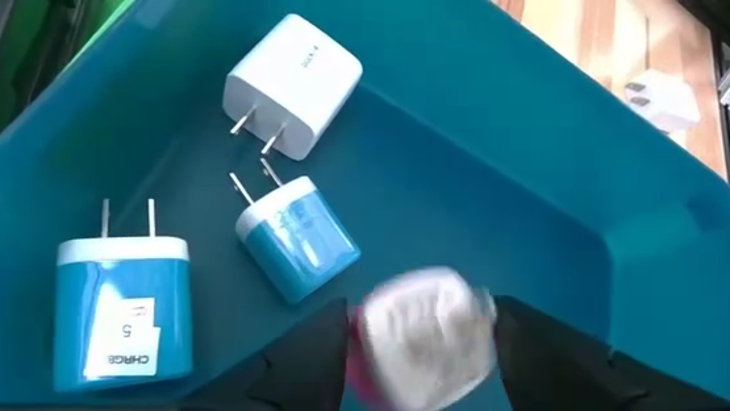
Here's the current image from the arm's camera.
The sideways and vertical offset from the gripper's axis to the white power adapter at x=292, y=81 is 4.6 centimeters left and 5.7 centimeters up.
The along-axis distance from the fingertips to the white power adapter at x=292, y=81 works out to 7.3 centimeters.
